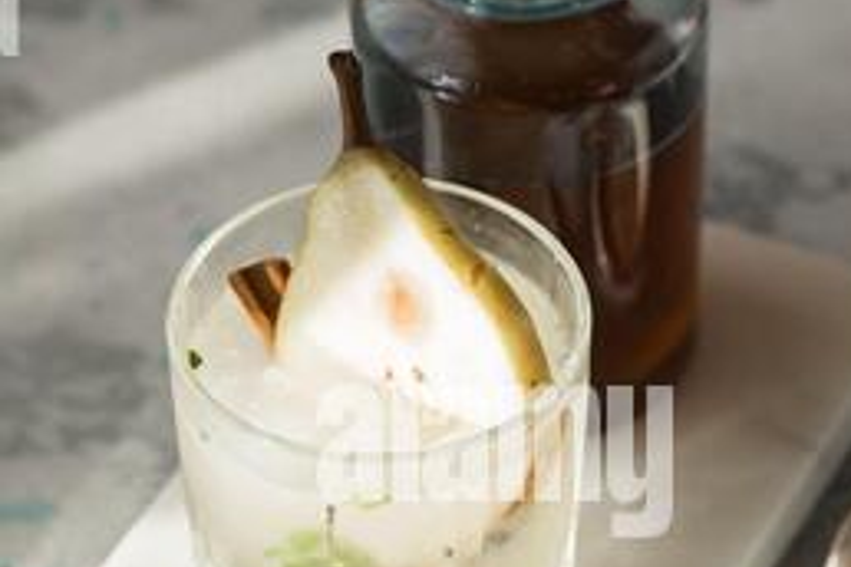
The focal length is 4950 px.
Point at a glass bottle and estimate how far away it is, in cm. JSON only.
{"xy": [552, 37], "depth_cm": 103.1}
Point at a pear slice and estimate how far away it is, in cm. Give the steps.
Pixel: (400, 288)
Endpoints: (331, 57), (493, 423)
Span in the image = √((493 − 331)² + (423 − 57)²) = 400 px
Real span ≈ 8.0 cm
Distance = focal length × real span ÷ span in the image = 4950 × 8.0 ÷ 400 = 99.0 cm
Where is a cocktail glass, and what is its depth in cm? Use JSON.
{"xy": [367, 538], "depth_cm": 98.5}
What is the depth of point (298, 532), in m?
0.990
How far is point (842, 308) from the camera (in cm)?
110.9
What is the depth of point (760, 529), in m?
1.055
